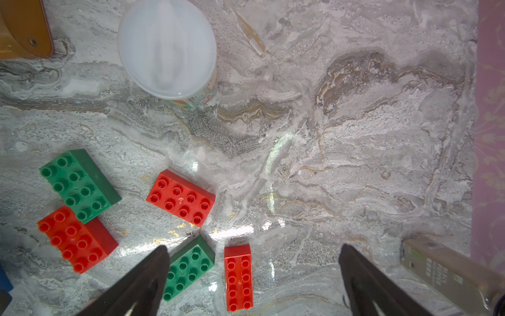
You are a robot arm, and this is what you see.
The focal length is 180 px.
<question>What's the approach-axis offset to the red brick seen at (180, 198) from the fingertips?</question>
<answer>0.087 m</answer>
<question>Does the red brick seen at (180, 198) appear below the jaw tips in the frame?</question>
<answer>nope</answer>
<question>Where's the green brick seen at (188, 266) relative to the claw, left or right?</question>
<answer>left</answer>
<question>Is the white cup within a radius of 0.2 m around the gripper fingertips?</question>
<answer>yep</answer>
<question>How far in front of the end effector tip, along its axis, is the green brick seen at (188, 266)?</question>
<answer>0.061 m</answer>
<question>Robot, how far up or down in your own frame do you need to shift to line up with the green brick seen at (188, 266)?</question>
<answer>down 0.104 m</answer>
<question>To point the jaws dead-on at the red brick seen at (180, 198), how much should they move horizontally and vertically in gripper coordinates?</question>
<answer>left 0.078 m; down 0.035 m</answer>
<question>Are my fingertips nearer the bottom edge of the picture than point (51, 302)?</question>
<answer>nope</answer>
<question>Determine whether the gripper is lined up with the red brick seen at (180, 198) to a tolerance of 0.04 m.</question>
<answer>nope</answer>
